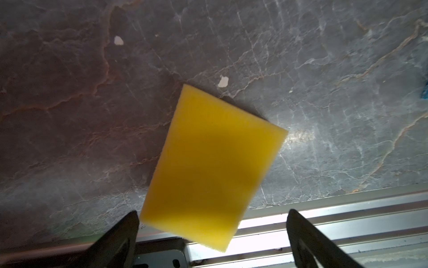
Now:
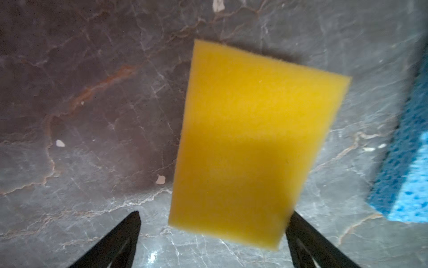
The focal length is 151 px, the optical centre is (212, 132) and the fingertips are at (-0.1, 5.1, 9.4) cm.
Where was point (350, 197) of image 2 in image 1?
[407, 94]
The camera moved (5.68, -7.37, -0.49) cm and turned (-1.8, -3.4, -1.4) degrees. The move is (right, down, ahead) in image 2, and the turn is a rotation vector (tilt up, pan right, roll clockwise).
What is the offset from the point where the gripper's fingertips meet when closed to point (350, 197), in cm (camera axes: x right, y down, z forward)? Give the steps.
Same point in image 1: (407, 94)
Lens distortion: small
Corrected for the turn = (407, 94) rotated by (1.8, 3.4, 1.4) degrees = (436, 91)
Disparity in y = 91 − 197 = -106 px
Pixels from centre = 91 − 132 = -41 px
Depth = (focal length × move down − pixels from centre × move ahead) ÷ disparity = (151 × (-7.37) − (-41) × (-0.49)) ÷ (-106) = (-1112.87 − 20.09) ÷ (-106) = -1132.96 ÷ (-106) = 10.7 cm
Right of the camera ≈ 9.8 cm
Down from the camera ≈ 4.3 cm
Offset = (right, down, depth) − fingertips = (9.8, 4.3, 10.7) − (-0.1, 5.1, 9.4) = (9.9, -0.8, 1.3) cm
Between the fingers? no
